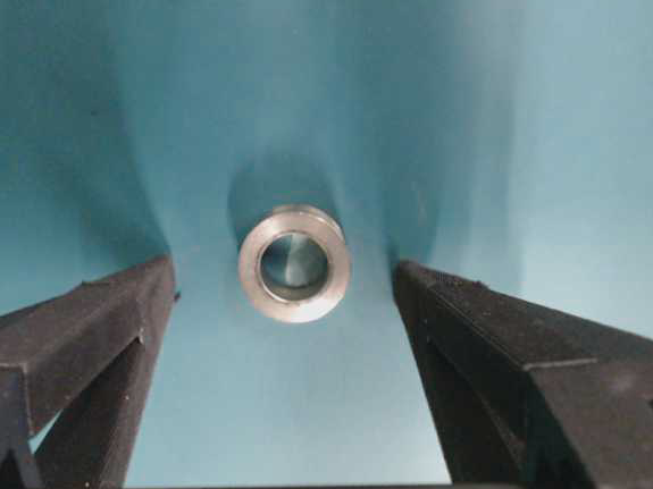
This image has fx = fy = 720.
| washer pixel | column 295, row 263 |
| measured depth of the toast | Not in frame. |
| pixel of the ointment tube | Not found. |
